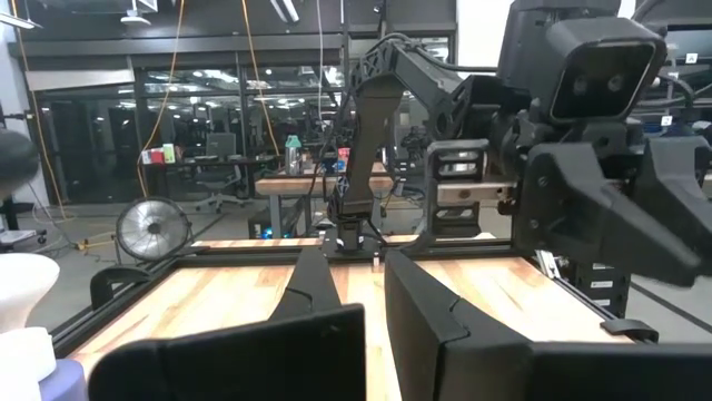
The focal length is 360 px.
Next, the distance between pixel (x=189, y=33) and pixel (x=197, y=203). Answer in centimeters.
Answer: It comes to 202.1 cm.
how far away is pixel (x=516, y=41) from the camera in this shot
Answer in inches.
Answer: I'd say 9.7 in.
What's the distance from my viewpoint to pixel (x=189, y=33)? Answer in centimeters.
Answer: About 423.9 cm.
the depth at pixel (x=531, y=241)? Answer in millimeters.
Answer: 193 mm from the camera.
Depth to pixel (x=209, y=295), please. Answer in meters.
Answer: Somewhere near 0.623 m.
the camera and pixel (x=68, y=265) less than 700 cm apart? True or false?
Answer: true
